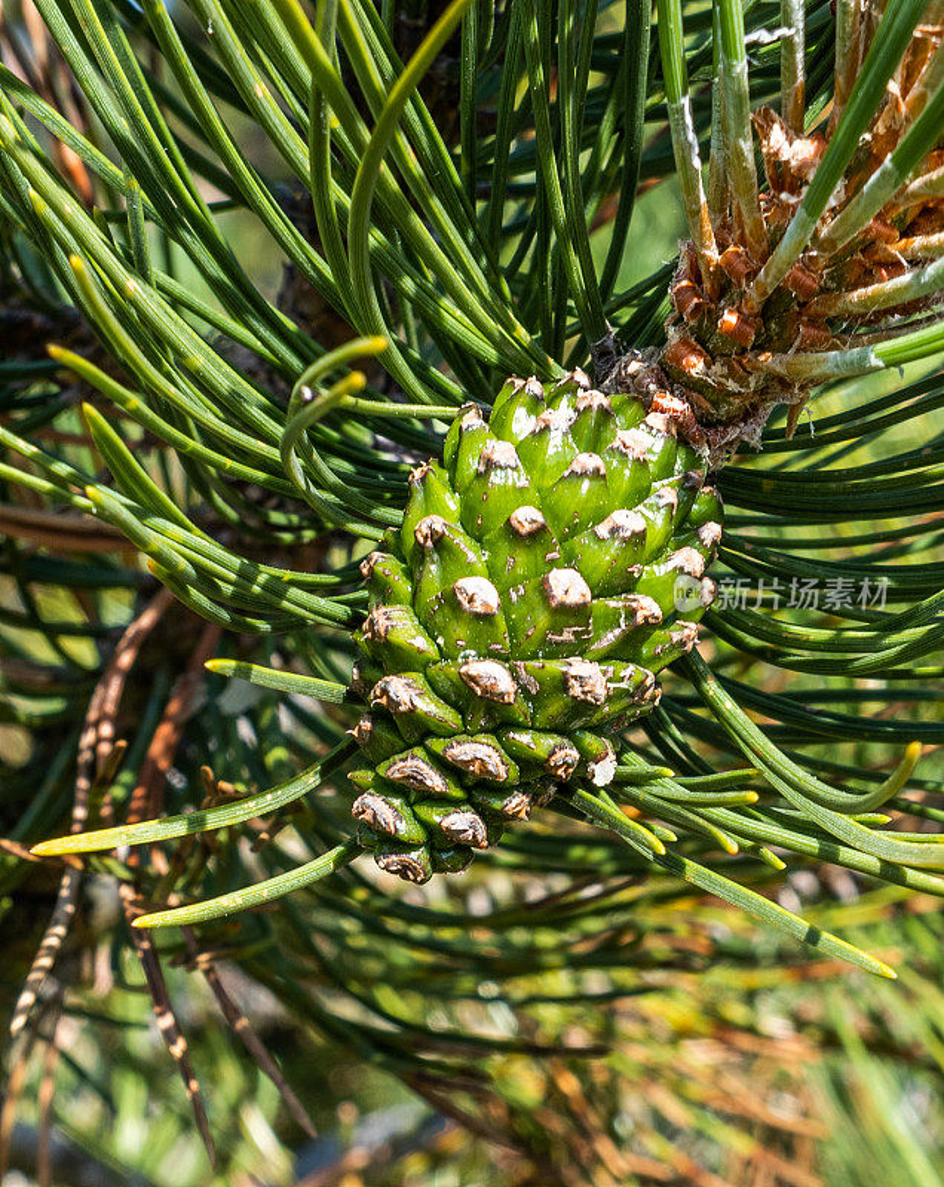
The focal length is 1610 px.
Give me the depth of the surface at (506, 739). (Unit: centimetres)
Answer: 19.8 centimetres
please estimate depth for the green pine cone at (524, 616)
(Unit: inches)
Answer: 7.7 inches
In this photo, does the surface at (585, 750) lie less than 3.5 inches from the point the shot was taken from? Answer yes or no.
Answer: no
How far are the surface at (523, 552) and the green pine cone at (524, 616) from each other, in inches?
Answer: 0.3 inches
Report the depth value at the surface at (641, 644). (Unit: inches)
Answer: 7.9 inches
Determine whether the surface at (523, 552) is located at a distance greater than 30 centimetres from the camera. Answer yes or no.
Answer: no
